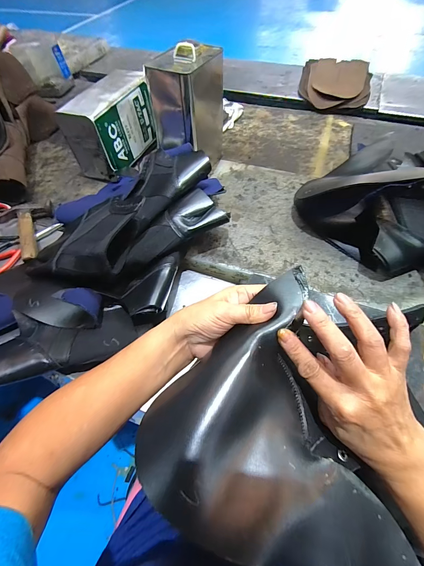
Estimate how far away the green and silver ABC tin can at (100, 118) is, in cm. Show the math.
Endpoints: (66, 142), (148, 92)
Physical size: about 23.0 cm
Apparent size = sqrt((148 - 66)^2 + (142 - 92)^2) = 96 px
Focal length: about 280 px
Depth = focal length * physical size / apparent size = 280 * 23.0 / 96 = 67.1 cm
